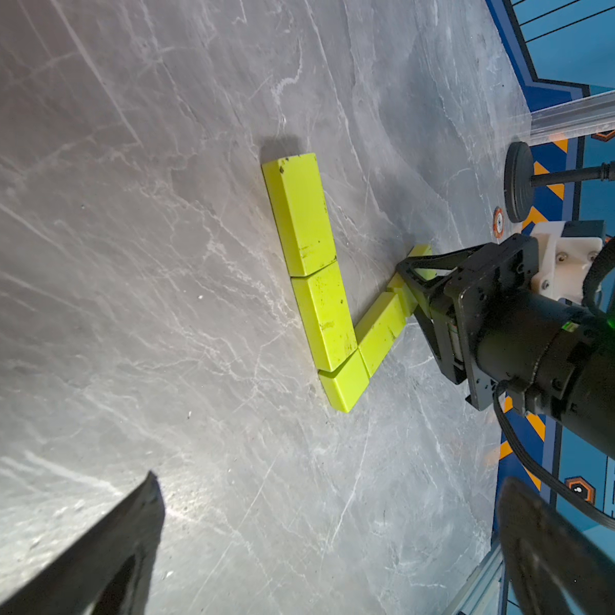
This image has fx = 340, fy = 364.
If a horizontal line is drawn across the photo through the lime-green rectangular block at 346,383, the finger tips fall below it.
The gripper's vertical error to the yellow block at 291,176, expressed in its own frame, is 61 mm up.
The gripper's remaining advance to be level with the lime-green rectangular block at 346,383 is 121 mm.
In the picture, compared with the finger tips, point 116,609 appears lower.
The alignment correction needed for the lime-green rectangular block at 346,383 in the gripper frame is 9 mm to the right and 61 mm down.
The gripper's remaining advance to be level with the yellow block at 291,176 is 131 mm.
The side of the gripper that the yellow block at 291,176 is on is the left.
